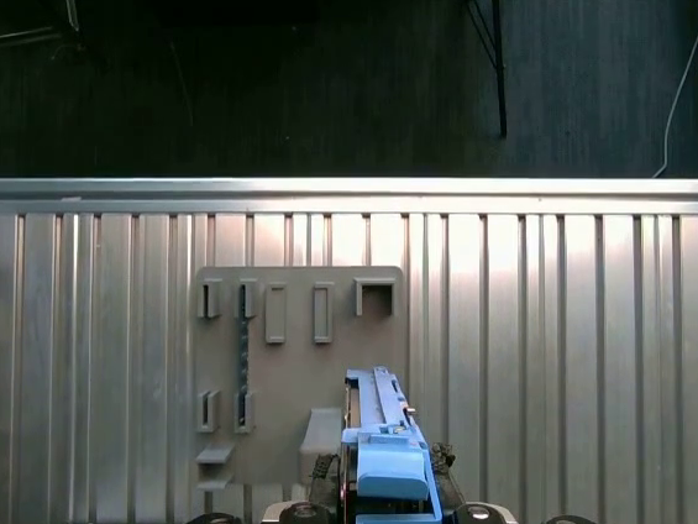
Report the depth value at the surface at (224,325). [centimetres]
49
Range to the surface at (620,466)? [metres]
0.49
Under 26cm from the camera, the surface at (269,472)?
no
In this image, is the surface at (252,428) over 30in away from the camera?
no
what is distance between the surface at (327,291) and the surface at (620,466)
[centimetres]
35
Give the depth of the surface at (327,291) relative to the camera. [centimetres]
48
